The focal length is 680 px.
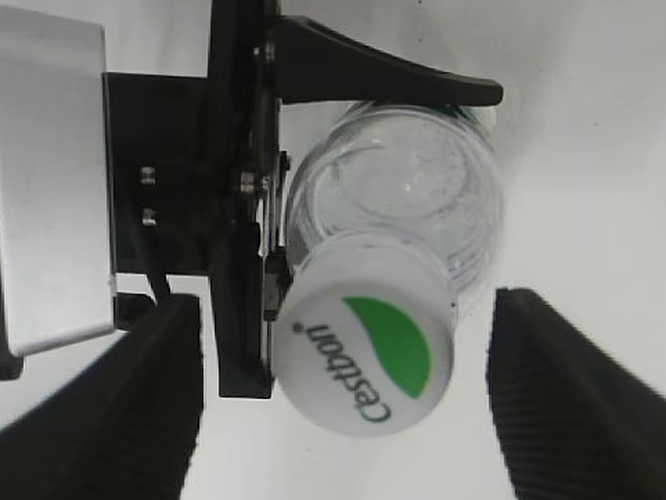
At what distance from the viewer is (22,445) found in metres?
0.077

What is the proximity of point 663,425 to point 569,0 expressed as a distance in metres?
0.212

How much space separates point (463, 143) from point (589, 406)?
103 mm

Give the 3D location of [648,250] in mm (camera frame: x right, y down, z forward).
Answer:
(121, 0, 260)

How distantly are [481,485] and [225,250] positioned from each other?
182 millimetres

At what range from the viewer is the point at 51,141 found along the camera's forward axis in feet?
0.426

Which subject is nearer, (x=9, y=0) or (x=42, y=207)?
(x=42, y=207)

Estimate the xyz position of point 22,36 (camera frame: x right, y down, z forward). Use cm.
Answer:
(-5.6, -3.9, 12.3)

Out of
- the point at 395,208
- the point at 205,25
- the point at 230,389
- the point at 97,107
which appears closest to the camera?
the point at 97,107

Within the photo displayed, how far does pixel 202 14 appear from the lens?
0.997ft

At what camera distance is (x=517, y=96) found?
0.867ft

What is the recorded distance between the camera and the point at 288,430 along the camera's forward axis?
34.1cm

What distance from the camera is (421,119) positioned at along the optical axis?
0.577ft

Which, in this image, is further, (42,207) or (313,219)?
(313,219)

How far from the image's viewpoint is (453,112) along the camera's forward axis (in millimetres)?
182

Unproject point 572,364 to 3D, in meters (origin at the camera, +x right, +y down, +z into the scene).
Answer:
(0.032, 0.015, 0.091)

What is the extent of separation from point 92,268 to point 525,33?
7.52 inches

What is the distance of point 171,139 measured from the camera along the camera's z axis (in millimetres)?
181

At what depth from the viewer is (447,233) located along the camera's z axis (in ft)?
0.566

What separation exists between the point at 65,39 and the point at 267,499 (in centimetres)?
28.2

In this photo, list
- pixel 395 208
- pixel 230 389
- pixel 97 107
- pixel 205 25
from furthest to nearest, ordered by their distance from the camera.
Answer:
pixel 205 25
pixel 230 389
pixel 395 208
pixel 97 107

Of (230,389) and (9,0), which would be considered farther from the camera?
(9,0)

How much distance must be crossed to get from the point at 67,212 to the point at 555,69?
19.4 centimetres
